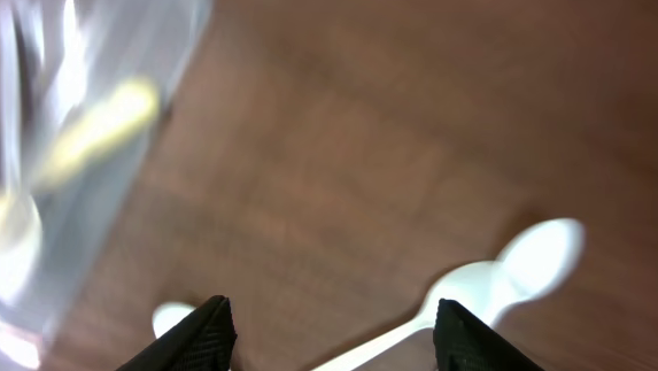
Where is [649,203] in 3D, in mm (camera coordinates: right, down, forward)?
(228, 13, 260)

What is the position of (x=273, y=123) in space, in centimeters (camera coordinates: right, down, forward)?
(-3.6, -4.0, 24.2)

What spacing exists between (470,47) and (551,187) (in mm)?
112

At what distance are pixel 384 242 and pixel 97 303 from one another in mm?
183

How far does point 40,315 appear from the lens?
0.744 feet

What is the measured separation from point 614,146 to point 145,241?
32.5cm

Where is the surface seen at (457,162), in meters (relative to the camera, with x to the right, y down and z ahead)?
(0.087, -0.016, 0.251)

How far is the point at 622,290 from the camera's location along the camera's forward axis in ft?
0.84

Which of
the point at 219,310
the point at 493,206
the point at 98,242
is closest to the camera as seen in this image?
the point at 219,310

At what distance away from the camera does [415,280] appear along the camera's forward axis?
24.5cm

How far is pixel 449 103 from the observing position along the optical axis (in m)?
0.25

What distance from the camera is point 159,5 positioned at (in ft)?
0.78

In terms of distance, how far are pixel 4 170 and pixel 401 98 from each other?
0.832ft

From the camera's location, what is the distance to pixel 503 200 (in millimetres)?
252

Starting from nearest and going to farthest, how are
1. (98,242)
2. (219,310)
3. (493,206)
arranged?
1. (219,310)
2. (98,242)
3. (493,206)

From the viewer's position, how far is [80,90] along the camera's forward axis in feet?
0.76

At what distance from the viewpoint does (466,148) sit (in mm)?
251

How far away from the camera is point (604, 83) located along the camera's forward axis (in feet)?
0.86

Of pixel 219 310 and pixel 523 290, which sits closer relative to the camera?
pixel 219 310

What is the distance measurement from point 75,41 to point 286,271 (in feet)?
0.65

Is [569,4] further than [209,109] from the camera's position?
Yes

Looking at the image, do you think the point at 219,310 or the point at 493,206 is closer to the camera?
the point at 219,310
